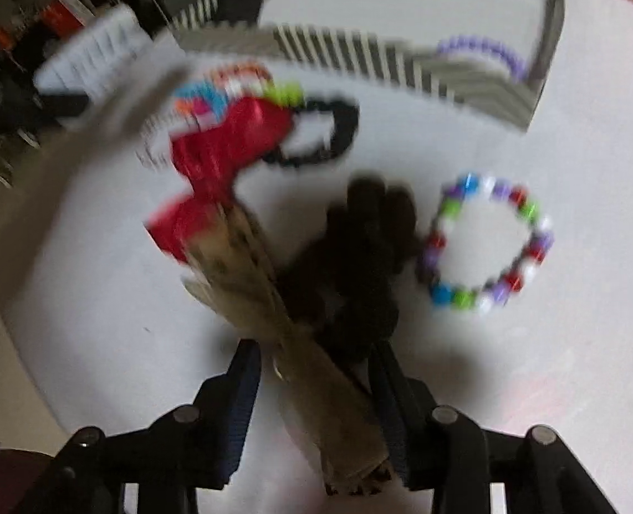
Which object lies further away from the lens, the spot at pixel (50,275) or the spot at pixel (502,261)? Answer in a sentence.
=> It's the spot at pixel (50,275).
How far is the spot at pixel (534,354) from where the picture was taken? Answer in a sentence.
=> I'd say 122 millimetres.
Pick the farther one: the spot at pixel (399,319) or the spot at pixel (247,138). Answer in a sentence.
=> I think the spot at pixel (247,138).
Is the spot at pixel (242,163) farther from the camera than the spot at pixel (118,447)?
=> yes
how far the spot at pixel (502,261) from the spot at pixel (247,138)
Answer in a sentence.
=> I get 144 millimetres.
